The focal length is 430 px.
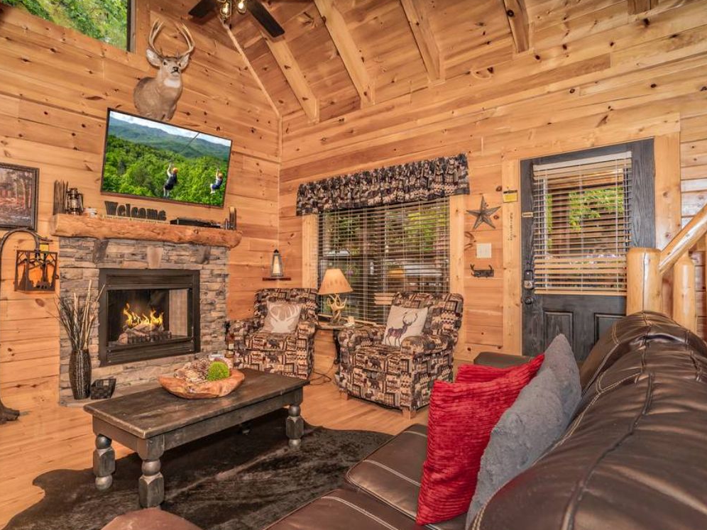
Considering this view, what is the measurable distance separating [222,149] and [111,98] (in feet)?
4.04

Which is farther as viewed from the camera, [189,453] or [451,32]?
[451,32]

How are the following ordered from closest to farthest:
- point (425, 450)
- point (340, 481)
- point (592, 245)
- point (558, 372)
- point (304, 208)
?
point (558, 372)
point (425, 450)
point (340, 481)
point (592, 245)
point (304, 208)

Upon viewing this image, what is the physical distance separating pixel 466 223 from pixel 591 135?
1.26m

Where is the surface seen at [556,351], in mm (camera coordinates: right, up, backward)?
(635, -271, -1357)

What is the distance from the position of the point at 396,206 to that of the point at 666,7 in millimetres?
2730

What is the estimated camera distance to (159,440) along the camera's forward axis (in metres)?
2.07

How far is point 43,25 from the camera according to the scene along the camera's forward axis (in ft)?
12.5

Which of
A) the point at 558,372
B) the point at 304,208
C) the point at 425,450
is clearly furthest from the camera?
the point at 304,208

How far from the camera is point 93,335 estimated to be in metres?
4.00

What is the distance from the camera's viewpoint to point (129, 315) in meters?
4.41

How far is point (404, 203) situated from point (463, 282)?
110cm

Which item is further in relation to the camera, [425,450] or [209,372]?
[209,372]

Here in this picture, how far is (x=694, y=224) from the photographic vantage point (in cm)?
242

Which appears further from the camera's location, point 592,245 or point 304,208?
point 304,208

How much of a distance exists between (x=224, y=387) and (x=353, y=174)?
320cm

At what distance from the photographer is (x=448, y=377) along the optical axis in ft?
12.9

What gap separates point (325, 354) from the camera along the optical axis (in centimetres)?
527

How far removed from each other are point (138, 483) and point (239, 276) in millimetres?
3202

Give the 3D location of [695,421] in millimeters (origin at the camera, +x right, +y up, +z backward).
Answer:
(489, -224, -628)

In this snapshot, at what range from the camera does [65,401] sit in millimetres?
3750

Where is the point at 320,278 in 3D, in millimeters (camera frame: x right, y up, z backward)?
(-433, -174, -5496)

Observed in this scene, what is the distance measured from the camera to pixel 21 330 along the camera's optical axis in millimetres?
3638
